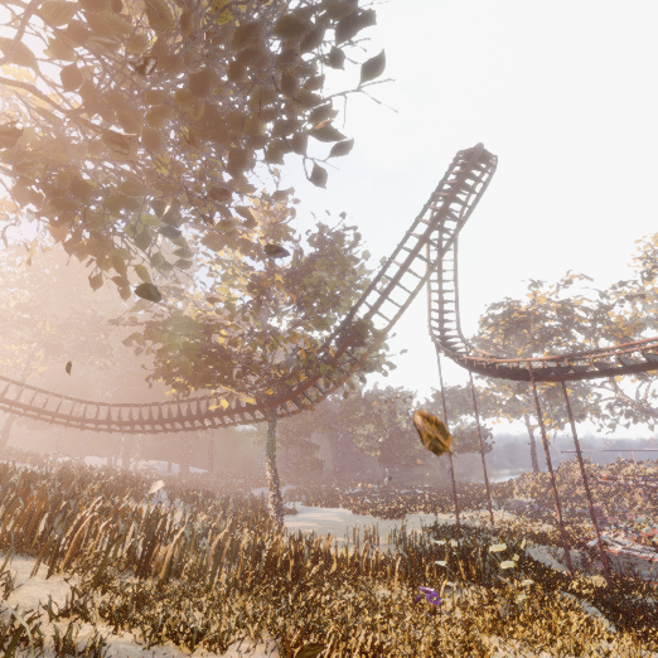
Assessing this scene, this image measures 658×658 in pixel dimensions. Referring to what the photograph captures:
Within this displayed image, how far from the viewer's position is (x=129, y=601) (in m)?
6.35

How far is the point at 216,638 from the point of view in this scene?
19.9ft

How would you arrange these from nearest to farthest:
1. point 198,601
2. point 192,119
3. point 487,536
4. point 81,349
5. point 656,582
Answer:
point 192,119
point 198,601
point 656,582
point 487,536
point 81,349

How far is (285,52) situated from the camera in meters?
5.25

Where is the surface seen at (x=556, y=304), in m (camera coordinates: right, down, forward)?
(25.84, -3.00, 47.39)

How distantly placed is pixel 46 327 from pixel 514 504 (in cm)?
5485

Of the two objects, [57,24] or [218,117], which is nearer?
[57,24]

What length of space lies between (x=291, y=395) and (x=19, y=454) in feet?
104

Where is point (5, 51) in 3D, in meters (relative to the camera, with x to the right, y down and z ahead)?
(-3.96, -3.41, 4.58)

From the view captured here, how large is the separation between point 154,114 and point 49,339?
47.1 metres

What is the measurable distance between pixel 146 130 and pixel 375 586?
13.9 meters

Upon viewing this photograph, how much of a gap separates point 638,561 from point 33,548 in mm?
27502

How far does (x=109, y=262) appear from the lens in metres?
8.79

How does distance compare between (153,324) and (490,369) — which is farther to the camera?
(490,369)

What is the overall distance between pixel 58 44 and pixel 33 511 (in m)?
11.6

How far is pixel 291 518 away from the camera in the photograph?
3244cm

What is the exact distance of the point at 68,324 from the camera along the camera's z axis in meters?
42.0

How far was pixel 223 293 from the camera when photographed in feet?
77.4

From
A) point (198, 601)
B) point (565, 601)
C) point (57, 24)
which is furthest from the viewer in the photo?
point (565, 601)

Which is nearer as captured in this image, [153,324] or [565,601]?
[565,601]

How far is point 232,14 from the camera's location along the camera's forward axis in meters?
4.87

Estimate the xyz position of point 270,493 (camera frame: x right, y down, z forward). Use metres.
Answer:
(-3.42, 9.28, 23.29)

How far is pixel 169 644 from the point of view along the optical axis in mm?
5840
